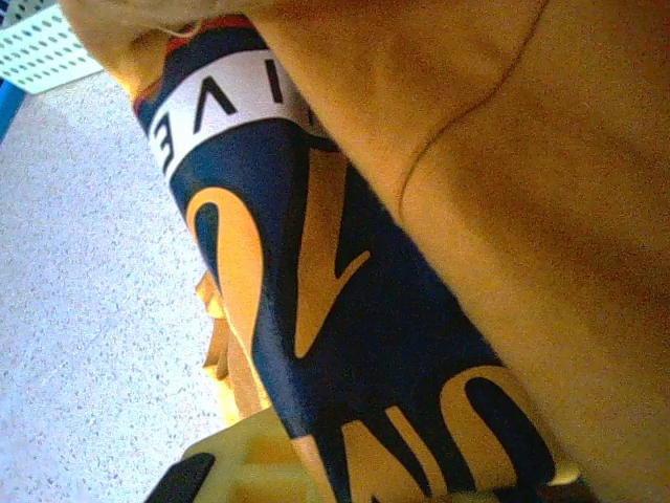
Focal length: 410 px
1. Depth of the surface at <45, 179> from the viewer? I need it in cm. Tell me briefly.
Along the camera's viewing axis, the surface at <45, 179> is 44.2cm out.
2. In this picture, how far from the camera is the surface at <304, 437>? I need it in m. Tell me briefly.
From where the picture was taken, the surface at <304, 437> is about 0.062m away.
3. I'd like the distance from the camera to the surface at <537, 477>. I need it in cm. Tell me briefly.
The range from the camera to the surface at <537, 477> is 6.1cm.
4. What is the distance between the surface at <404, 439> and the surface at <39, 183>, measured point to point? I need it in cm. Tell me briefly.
The actual distance between the surface at <404, 439> and the surface at <39, 183> is close to 51.9cm.
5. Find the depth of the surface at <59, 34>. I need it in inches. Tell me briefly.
The camera sees the surface at <59, 34> at a depth of 15.9in.
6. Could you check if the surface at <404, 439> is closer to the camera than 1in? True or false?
false
